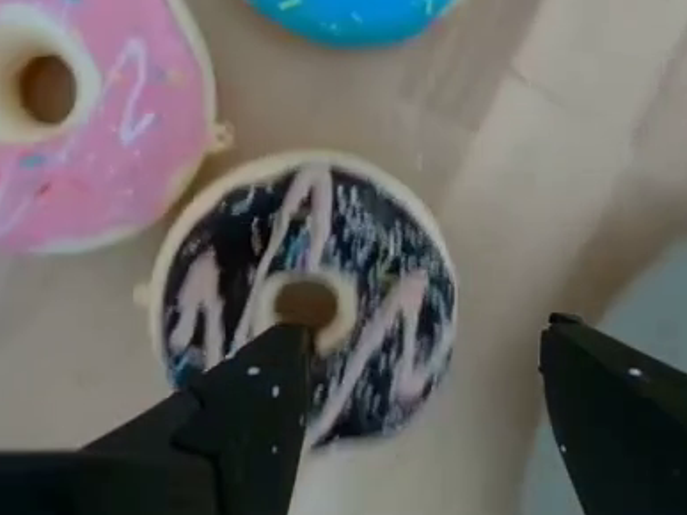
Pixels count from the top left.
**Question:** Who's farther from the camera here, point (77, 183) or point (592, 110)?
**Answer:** point (592, 110)

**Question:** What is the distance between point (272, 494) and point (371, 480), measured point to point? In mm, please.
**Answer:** about 115 millimeters

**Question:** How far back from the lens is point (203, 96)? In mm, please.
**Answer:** about 142 millimeters

